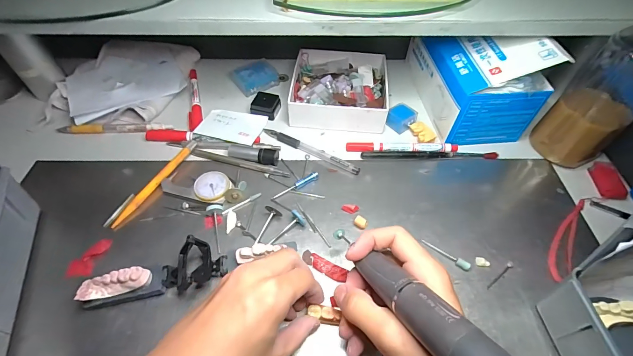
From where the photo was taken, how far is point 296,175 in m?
0.375

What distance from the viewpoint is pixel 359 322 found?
21.1cm

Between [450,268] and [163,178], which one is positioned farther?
[163,178]

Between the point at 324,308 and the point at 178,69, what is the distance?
40.0cm

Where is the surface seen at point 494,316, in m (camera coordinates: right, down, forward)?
(0.154, 0.121, 0.281)

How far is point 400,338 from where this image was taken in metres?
0.194

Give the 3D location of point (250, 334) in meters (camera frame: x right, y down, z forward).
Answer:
(-0.039, 0.092, 0.189)

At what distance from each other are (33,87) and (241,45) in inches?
11.36

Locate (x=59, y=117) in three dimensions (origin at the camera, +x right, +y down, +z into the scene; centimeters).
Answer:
(-34.3, -8.0, 42.6)

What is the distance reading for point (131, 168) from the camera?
1.236 feet

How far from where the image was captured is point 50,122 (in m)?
0.419

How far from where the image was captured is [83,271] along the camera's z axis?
294 millimetres

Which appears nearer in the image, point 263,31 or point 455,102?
point 263,31

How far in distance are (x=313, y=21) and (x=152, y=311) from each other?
314 millimetres

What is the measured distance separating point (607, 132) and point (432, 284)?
0.972ft

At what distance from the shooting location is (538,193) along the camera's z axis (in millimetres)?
370

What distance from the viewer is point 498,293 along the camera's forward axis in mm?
294

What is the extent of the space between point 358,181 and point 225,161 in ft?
0.523

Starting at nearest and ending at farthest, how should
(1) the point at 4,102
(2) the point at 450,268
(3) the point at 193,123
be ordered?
(2) the point at 450,268
(3) the point at 193,123
(1) the point at 4,102

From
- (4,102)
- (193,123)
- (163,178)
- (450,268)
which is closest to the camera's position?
(450,268)

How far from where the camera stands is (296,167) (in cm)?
38.3

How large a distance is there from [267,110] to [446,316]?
0.332 meters

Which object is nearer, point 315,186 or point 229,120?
point 315,186
